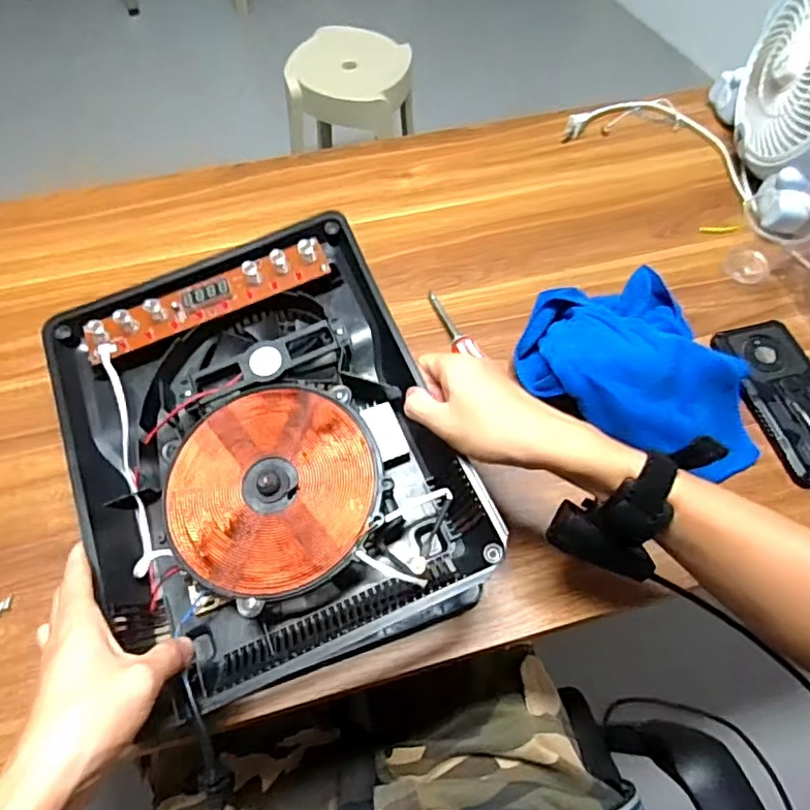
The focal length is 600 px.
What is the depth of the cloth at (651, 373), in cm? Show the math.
Edge pixels: (523, 331), (759, 455)
Physical span ≈ 24.7 cm
Apparent span = √((759 − 523)² + (455 − 331)²) = 267 px
Depth = focal length × physical span ÷ apparent span = 600 × 24.7 ÷ 267 = 55.5 cm
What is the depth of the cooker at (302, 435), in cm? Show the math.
Edge pixels: (182, 270), (340, 659)
Physical span ≈ 32.4 cm
Apparent span = √((340 − 182)² + (659 − 270)²) = 420 px
Depth = focal length × physical span ÷ apparent span = 600 × 32.4 ÷ 420 = 46.3 cm
